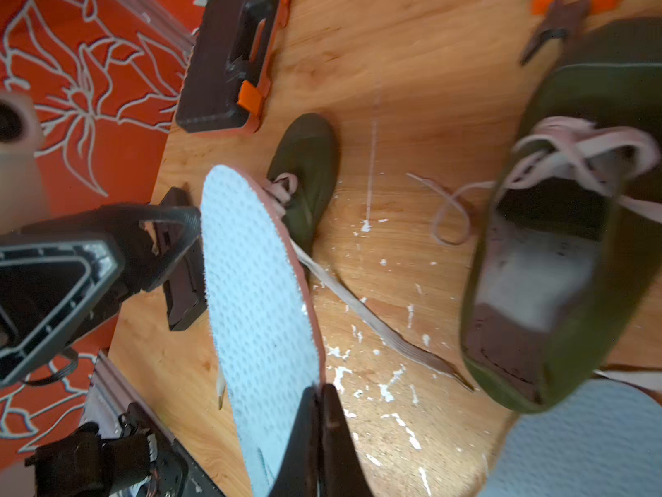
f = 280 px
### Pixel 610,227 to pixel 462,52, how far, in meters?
About 0.234 m, straight-line.

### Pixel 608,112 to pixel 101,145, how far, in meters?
About 0.813 m, straight-line.

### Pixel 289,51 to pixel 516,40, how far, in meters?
About 0.332 m, straight-line.

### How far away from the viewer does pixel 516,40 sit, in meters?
About 0.267 m.

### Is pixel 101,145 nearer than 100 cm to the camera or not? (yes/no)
yes

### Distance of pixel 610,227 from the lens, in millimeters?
Looks like 148 mm.

